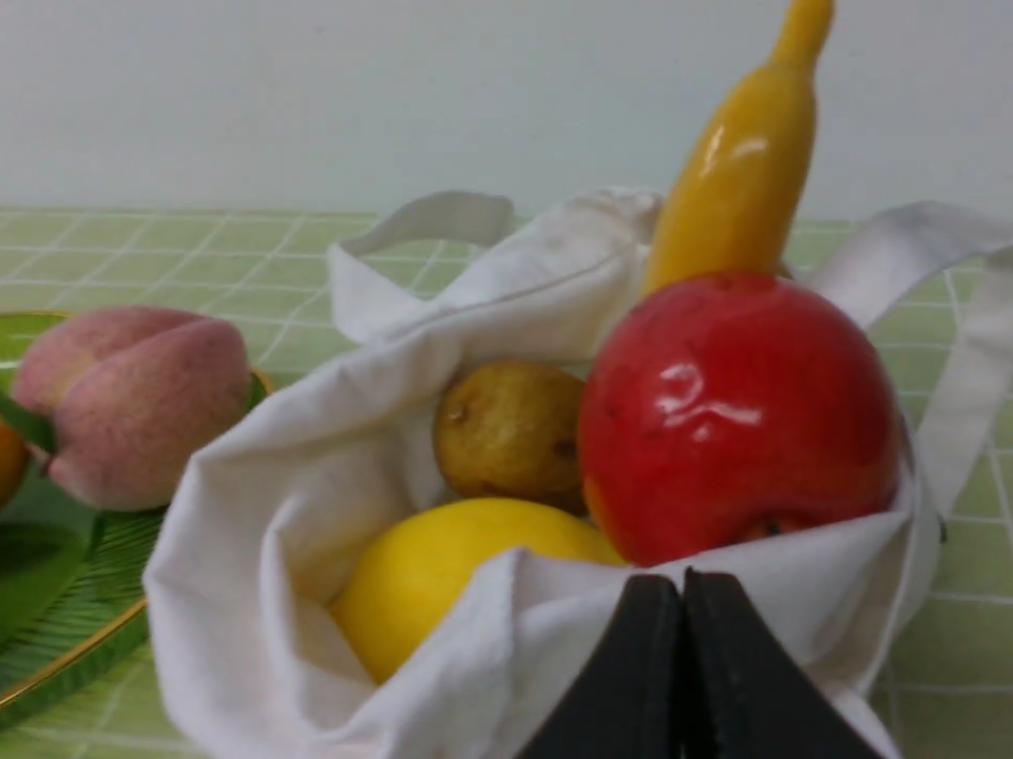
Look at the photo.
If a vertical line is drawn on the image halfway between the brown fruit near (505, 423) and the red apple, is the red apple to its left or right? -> right
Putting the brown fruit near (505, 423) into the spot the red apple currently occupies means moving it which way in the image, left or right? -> right
